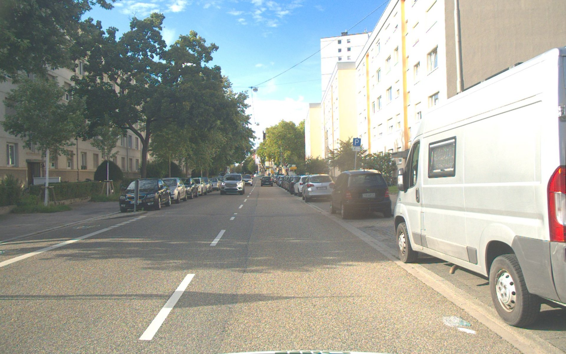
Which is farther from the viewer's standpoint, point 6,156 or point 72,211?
point 6,156

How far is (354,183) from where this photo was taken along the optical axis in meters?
15.8

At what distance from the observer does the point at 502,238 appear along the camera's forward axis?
15.8ft

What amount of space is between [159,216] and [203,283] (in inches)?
449

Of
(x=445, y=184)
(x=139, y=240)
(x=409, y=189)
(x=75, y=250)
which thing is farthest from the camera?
(x=139, y=240)

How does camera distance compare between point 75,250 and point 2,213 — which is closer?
point 75,250

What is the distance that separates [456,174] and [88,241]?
8624mm

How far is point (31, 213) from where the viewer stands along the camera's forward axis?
20.2 m

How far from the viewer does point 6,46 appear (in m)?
10.6

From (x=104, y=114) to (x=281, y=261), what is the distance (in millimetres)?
31840

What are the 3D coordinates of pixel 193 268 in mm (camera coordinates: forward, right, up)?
(7834, -1542, -1485)

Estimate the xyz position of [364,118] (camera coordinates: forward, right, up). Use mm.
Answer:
(60550, 9825, 6720)

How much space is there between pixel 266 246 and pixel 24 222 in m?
11.5

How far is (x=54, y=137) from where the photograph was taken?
2202 centimetres

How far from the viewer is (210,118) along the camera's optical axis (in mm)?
35040

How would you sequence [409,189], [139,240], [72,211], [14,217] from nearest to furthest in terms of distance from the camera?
[409,189]
[139,240]
[14,217]
[72,211]

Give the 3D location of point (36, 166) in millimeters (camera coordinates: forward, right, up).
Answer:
(38444, -20300, 566)

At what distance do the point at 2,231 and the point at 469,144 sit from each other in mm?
14153

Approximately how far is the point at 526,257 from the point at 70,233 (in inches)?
484

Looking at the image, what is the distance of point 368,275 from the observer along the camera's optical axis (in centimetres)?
716

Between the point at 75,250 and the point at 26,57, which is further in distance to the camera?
the point at 26,57

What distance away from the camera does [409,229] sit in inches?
316

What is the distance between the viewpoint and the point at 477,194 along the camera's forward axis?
17.6 ft
